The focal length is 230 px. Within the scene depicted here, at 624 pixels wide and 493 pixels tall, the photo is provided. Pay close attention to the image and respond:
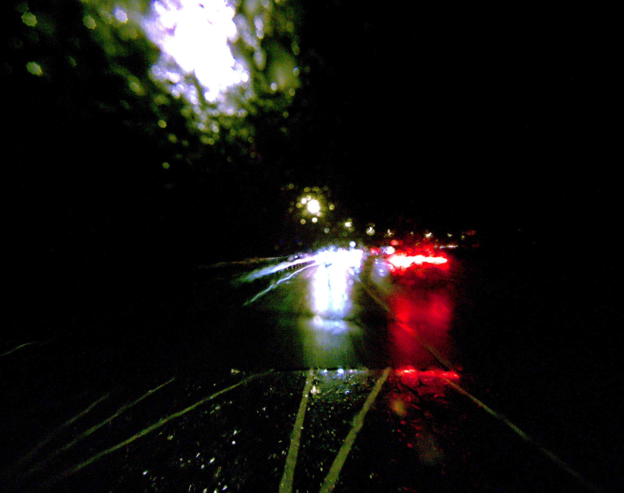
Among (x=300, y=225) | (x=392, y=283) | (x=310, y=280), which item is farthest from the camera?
(x=300, y=225)

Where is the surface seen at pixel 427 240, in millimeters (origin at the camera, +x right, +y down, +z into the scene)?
(3550, -174, 7036)

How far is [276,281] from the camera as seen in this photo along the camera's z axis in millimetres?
11924

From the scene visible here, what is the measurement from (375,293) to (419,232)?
8.74ft

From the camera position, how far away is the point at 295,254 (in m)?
28.9

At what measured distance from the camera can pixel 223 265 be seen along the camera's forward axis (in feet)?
42.8

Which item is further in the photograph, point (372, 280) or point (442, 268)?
point (372, 280)

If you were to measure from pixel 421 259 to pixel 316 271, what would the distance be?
36.8 ft

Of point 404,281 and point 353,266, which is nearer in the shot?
point 404,281

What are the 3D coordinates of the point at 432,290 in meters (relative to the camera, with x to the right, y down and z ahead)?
(3.58, 1.32, 6.77)

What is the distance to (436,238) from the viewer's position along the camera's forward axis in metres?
6.83

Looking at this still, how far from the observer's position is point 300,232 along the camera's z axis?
119 ft

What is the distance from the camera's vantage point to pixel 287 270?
56.8 ft

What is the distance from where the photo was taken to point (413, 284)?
6861mm

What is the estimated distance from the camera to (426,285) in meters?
6.71

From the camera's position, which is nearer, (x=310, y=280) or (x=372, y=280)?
(x=372, y=280)

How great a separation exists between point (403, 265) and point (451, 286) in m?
1.44

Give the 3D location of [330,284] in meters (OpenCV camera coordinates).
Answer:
(0.86, 1.79, 10.81)

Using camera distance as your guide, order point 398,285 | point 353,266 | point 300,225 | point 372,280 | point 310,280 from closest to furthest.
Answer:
point 398,285, point 372,280, point 310,280, point 353,266, point 300,225

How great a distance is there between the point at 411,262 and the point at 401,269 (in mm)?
348

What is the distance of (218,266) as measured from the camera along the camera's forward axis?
12405mm

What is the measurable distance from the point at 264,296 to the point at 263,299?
576 millimetres

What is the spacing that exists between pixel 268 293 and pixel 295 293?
1130mm
